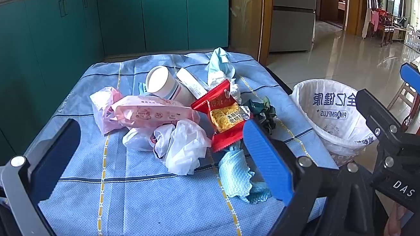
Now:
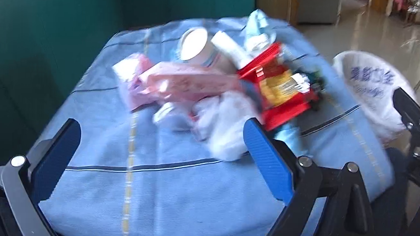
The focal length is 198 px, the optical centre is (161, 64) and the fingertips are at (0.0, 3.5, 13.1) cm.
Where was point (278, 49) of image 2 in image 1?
[227, 84]
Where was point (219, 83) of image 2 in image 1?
[175, 113]
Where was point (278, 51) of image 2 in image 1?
[227, 86]
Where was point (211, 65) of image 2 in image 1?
[172, 97]
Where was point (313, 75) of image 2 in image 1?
[263, 105]
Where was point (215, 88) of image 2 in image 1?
[171, 117]
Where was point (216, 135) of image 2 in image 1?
[170, 154]
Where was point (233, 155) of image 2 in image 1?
[185, 170]
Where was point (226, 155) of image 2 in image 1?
[179, 170]
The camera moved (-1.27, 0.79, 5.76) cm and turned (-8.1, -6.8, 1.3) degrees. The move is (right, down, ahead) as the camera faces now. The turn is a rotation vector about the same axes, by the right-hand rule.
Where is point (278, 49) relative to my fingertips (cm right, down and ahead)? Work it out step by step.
In image 1: (227, 84)
Lens distortion: too large to triangulate
Estimated depth: about 21.2 cm
Right of the camera: about 14.3 cm
Down from the camera: about -1.9 cm
Offset = (right, down, depth) - fingertips = (14.3, -1.9, 21.2) - (0.0, 3.5, 13.1) = (14.3, -5.4, 8.1) cm
Between the fingers? no
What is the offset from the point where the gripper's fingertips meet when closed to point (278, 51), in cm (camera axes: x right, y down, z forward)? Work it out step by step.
In image 1: (227, 86)
Lens distortion: too large to triangulate
Estimated depth: about 21.0 cm
Right of the camera: about 14.1 cm
Down from the camera: about -1.6 cm
Offset = (right, down, depth) - fingertips = (14.1, -1.6, 21.0) - (0.0, 3.5, 13.1) = (14.1, -5.1, 7.9) cm
Between the fingers? no
